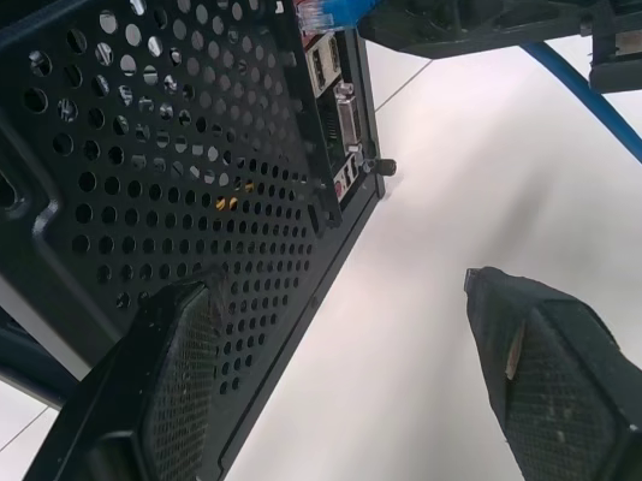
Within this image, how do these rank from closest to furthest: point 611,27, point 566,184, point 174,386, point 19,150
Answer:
point 174,386 → point 19,150 → point 611,27 → point 566,184

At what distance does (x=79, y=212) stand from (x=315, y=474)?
0.428ft

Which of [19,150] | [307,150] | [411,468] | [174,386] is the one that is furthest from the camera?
[307,150]

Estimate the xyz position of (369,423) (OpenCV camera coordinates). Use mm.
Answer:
(19, 73, 189)

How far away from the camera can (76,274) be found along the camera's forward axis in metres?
0.11

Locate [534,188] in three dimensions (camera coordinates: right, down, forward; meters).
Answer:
(0.117, -0.029, 0.262)

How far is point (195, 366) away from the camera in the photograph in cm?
8.7

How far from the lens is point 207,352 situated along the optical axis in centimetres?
9.9

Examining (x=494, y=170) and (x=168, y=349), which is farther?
(x=494, y=170)

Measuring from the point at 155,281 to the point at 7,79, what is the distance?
6.3cm

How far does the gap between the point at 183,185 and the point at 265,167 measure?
0.146ft

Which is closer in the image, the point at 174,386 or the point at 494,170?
the point at 174,386

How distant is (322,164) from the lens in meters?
0.21

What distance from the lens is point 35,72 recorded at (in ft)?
0.31

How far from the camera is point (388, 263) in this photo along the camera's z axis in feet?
0.82

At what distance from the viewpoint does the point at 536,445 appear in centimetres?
7.4

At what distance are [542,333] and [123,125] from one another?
103 millimetres

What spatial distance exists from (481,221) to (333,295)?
88 millimetres

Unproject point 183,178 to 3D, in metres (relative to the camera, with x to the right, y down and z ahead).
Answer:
(-0.040, -0.018, 0.137)

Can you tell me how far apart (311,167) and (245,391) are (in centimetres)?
9.7

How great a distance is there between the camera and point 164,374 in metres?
0.07

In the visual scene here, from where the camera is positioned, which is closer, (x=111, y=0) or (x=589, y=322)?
(x=589, y=322)

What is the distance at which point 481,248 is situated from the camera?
24.1 cm
